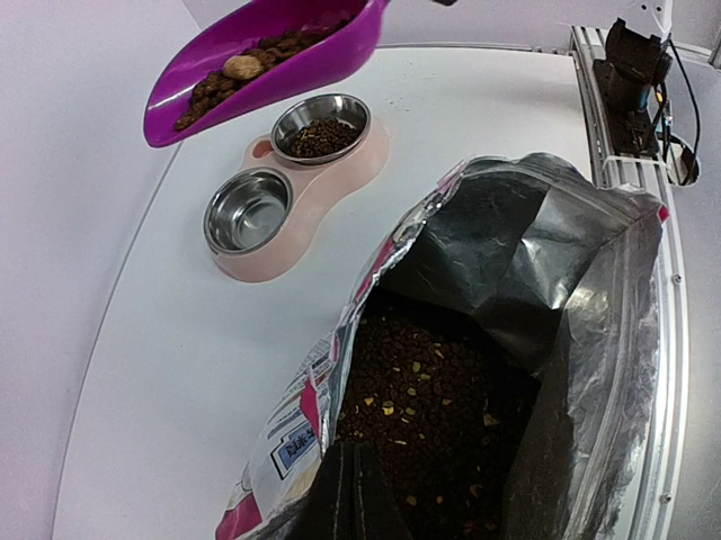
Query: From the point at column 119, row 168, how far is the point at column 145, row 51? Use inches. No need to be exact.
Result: approximately 9 in
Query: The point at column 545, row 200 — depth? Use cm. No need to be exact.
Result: approximately 16 cm
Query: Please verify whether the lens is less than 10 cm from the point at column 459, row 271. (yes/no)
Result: no
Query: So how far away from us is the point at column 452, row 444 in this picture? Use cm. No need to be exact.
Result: approximately 26 cm
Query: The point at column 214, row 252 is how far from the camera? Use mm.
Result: approximately 475 mm
